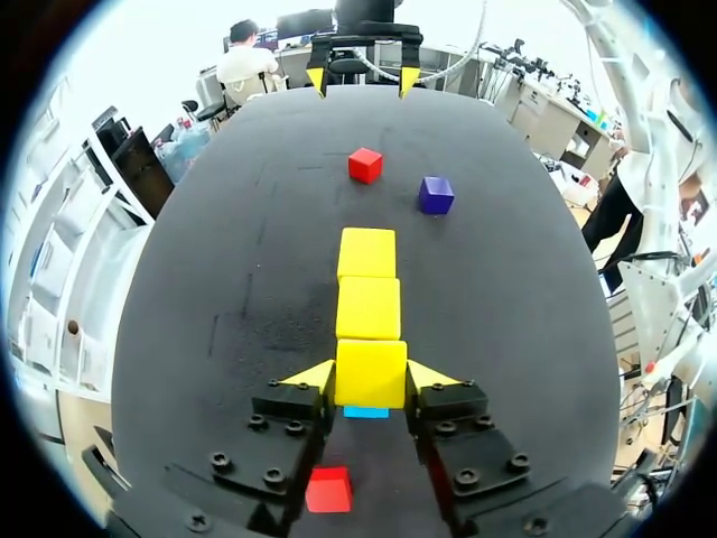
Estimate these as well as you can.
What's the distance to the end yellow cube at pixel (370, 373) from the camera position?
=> 3.6 in.
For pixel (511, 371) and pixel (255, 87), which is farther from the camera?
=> Pixel (255, 87).
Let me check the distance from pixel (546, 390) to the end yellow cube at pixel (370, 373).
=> 8.2 in.
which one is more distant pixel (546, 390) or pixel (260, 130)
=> Pixel (260, 130).
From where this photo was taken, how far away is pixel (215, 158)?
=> 12.6 in.
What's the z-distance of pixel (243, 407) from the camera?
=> 6.3 in.
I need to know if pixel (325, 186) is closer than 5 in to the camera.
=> No.
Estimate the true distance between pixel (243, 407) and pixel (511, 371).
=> 9.6 in.
